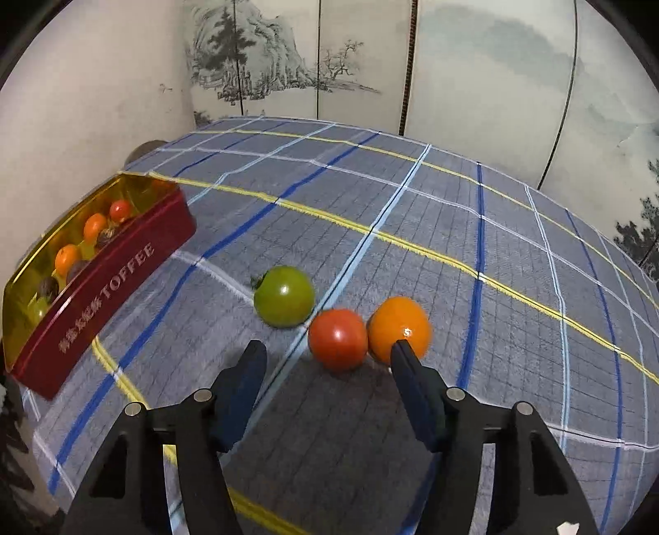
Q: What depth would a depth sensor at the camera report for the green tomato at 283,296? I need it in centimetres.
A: 14.3
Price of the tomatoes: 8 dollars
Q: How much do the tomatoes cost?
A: 8 dollars
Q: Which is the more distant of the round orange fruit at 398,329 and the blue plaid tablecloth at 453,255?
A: blue plaid tablecloth
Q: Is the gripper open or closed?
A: It is open.
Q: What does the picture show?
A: A black two-fingered gripper reaches over a plaid-covered table with small round produce and a red box on it.
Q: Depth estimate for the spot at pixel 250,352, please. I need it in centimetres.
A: 9.8
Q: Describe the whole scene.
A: A table covered with a blue-grey plaid cloth holds three loose round fruits, one green, one red and one orange, near a black gripper. To the left is a red box with a gold interior holding more small round produce. Behind the table are pale panels painted with a landscape of rocks and trees.
